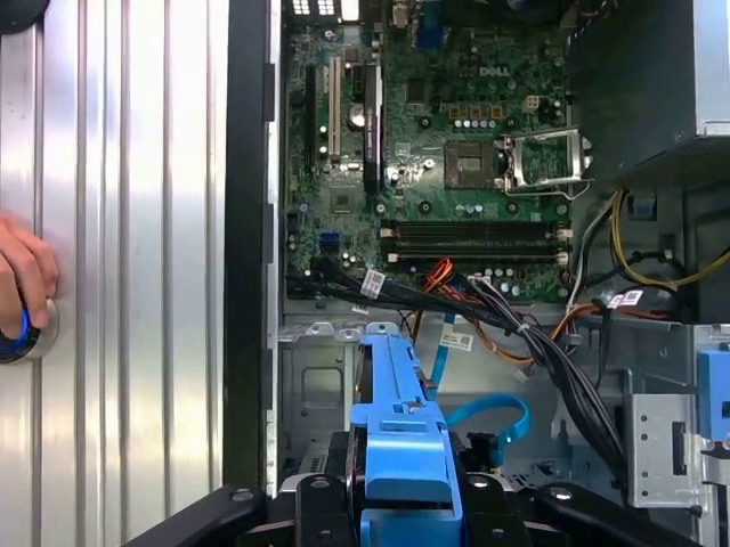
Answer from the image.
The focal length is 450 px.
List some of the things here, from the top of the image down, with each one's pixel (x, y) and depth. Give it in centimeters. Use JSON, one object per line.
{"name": "green motherboard", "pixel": [395, 164], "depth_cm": 39.5}
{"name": "black cable bundle", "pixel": [582, 399], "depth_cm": 28.6}

